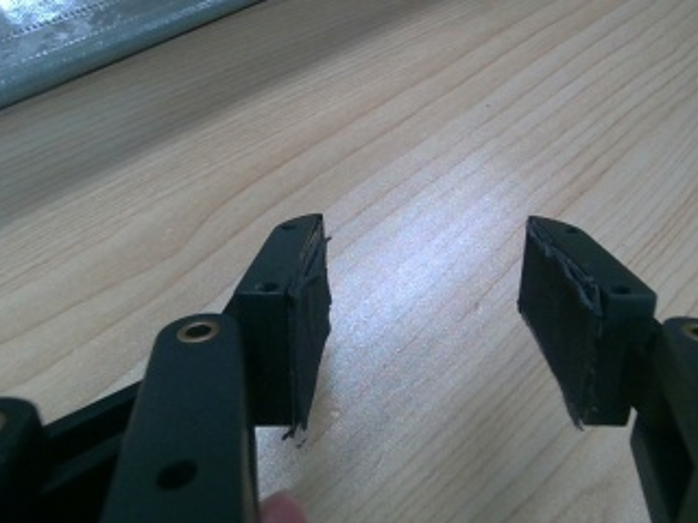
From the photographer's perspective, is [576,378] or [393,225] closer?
[576,378]

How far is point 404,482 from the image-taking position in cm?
11.1

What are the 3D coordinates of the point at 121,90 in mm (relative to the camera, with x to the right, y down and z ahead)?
(-78, -59, 172)

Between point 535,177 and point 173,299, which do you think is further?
point 535,177

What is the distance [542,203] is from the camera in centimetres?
15.3

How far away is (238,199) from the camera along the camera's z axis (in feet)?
0.49

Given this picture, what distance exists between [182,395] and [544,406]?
3.74 inches

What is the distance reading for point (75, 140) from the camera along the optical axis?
0.16 m

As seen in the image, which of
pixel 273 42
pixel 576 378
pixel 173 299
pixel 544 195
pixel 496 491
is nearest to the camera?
pixel 576 378

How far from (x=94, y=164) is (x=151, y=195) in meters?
0.02

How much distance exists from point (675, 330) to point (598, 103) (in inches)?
5.60

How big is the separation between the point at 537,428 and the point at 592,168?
96 millimetres

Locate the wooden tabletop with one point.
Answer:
[611, 120]

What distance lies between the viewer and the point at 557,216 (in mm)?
150

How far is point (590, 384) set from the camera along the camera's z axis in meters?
0.08

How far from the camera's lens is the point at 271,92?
0.17m

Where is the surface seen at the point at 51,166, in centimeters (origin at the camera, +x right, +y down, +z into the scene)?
(-9.1, -2.9, 15.4)

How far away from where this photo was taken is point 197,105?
0.556ft
